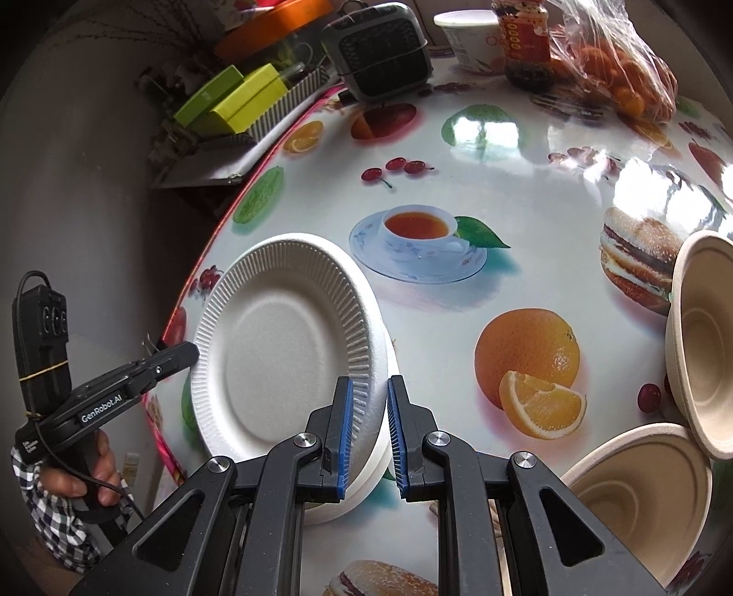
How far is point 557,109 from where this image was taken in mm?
189

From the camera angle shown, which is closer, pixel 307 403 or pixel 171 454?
pixel 307 403

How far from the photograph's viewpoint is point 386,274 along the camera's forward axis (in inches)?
7.84

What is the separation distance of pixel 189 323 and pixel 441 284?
28.1cm

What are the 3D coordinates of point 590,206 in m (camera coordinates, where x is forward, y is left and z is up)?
(0.149, -0.168, 0.078)

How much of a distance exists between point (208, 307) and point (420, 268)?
16.4cm

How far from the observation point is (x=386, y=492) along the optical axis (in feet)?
0.475

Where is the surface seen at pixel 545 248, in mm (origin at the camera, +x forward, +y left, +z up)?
(157, -119, 42)

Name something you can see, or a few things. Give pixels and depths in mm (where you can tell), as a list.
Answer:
- white cup (467, 27)
- white paper plate (284, 339): 170 mm

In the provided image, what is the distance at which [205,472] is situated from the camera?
0.199 ft

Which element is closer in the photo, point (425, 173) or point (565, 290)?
point (565, 290)

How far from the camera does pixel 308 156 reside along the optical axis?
0.304 metres

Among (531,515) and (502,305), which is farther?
(502,305)

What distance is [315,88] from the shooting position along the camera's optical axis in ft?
1.393

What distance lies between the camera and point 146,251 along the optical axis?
80.9 centimetres

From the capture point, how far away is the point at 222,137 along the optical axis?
443 mm

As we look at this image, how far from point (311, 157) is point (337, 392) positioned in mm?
296

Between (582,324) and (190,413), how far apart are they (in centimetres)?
34.1
